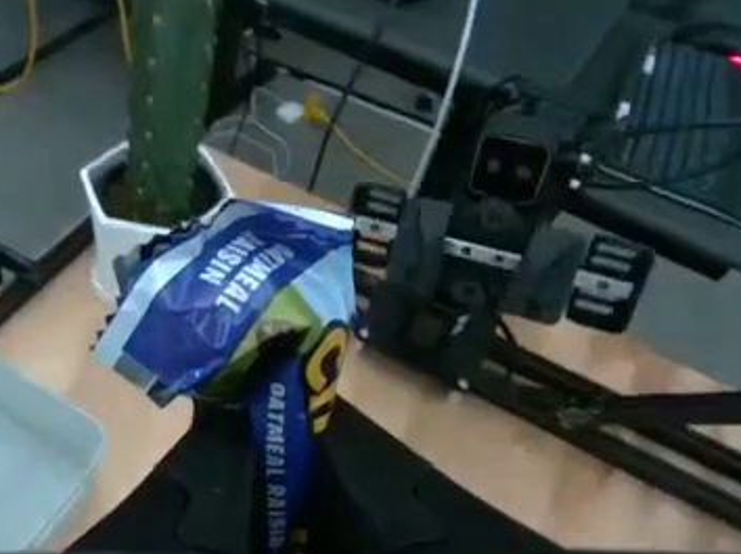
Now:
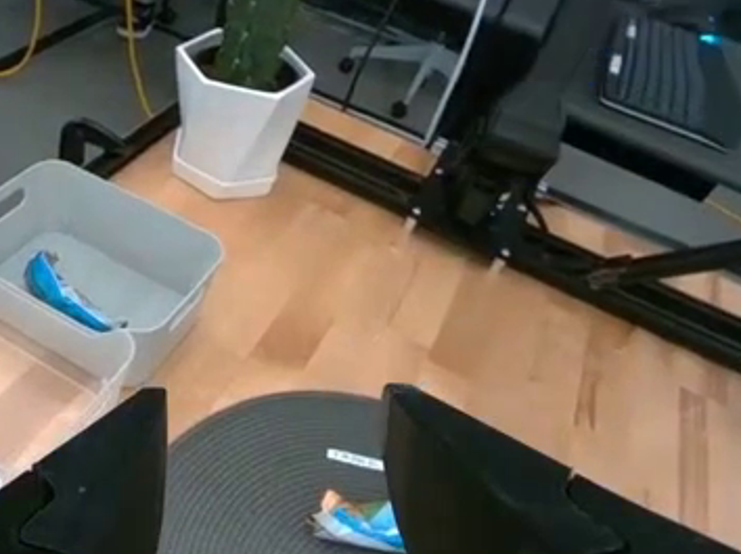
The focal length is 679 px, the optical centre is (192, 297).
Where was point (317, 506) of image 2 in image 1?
out of view
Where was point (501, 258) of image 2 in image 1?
[458, 389]
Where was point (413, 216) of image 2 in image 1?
[360, 338]
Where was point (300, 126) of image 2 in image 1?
hidden
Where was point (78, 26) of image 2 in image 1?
[80, 30]
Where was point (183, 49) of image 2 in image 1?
[86, 173]
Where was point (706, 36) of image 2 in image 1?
[739, 58]
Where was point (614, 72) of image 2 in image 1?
[618, 126]
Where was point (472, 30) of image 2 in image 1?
[447, 92]
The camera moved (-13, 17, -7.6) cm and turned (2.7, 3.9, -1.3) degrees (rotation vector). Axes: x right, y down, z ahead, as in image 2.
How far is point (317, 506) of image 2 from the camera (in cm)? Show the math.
In image 1: out of view, so can't triangulate
Depth: about 50.8 cm
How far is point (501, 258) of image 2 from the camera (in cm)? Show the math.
In image 1: (458, 389)
Lens distortion: small
Without the rotation = (458, 389) rotated by (-2.7, -3.9, 1.3) degrees = (405, 425)
Disparity in y = 425 - 258 = 167 px
Pixels from centre = 425 - 297 = 128 px
Depth = (focal length * move down - pixels from centre * move ahead) / disparity = (679 * 17 - 128 * (-7.6)) / 167 = (11543 - (-972.8)) / 167 = 12515.8 / 167 = 74.9 cm
